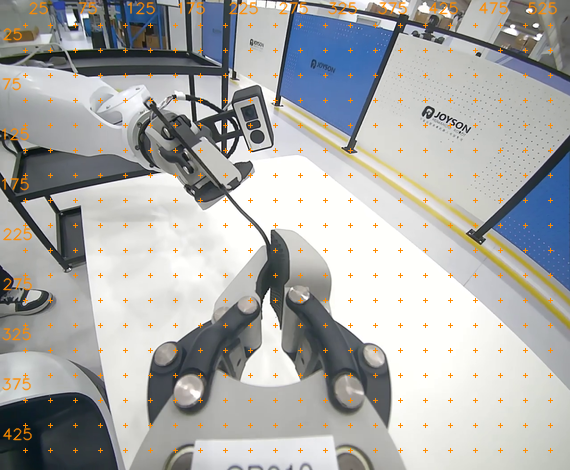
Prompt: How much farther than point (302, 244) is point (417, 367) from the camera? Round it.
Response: Just about 19 cm.

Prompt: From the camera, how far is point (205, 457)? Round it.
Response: Roughly 4 cm.

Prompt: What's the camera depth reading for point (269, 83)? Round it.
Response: Roughly 223 cm.

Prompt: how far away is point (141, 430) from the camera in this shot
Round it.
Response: Point (141, 430) sits about 20 cm away.

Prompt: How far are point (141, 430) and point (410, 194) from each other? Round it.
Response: About 183 cm apart.

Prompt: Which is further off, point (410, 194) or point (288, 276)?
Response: Point (410, 194).

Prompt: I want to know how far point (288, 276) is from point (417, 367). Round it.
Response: Best guess: 33 cm.

